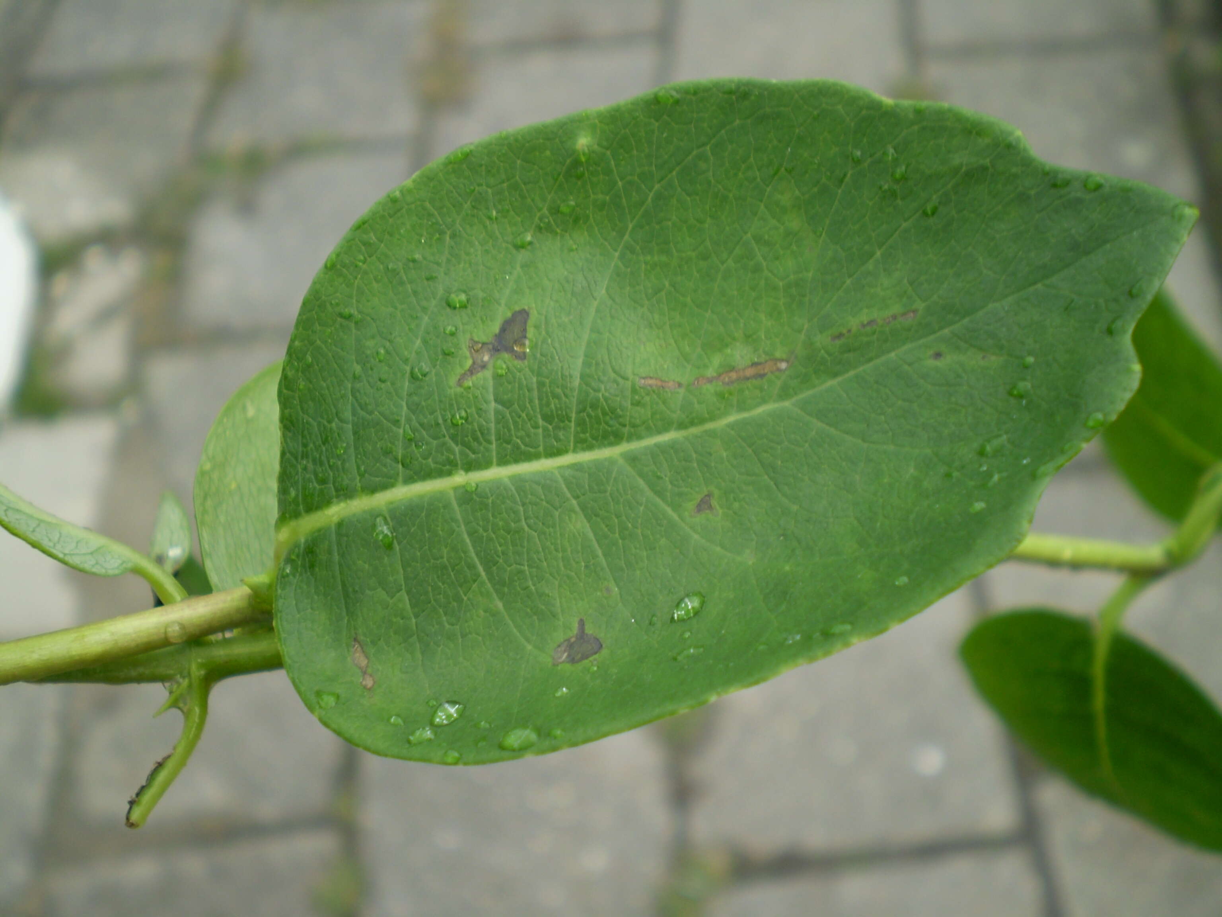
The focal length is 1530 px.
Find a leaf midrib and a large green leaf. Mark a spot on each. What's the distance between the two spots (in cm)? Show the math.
Leaf midrib: pixel (599, 454), depth: about 13.6 cm
Large green leaf: pixel (685, 404), depth: about 13.3 cm
Gap in the image plane: about 0.9 cm
Depth gap = 13.6 - 13.3 = 0.3 cm
Distance = sqrt(gap in the image plane^2 + depth gap^2) = sqrt(0.9^2 + 0.3^2) = 0.9 cm
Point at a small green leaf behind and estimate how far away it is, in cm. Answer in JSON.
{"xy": [240, 484], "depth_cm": 15.7}
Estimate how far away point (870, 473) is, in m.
0.128
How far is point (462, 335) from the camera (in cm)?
13.6
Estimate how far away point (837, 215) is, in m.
0.129
